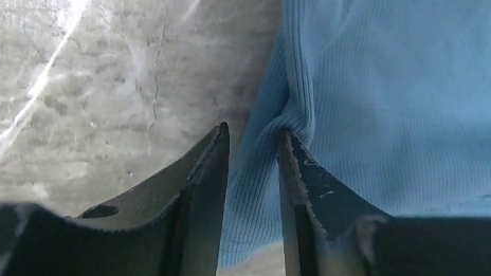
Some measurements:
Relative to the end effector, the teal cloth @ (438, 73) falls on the right.
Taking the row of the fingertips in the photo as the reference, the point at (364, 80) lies above it.
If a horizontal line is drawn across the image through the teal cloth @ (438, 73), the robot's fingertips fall below it.
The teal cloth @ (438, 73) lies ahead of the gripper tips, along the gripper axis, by 34 mm.
